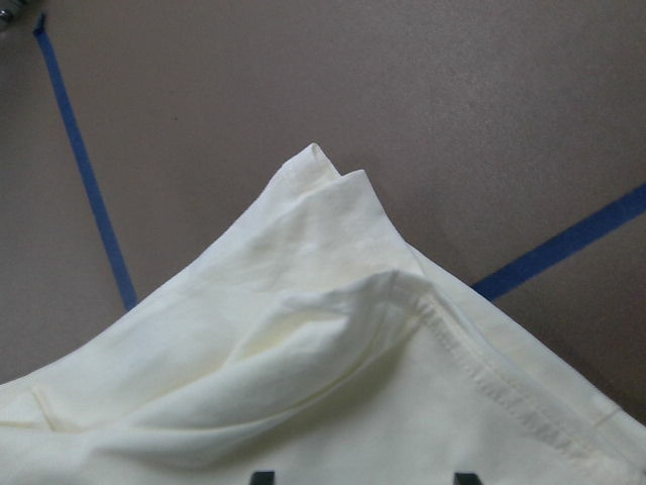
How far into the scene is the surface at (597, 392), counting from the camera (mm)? about 176 mm
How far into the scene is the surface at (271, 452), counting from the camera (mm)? about 216 mm
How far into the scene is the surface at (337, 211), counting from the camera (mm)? about 228 mm
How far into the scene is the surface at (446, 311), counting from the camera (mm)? about 197 mm
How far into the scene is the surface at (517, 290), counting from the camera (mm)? about 197 mm
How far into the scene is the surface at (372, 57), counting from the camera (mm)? about 248 mm
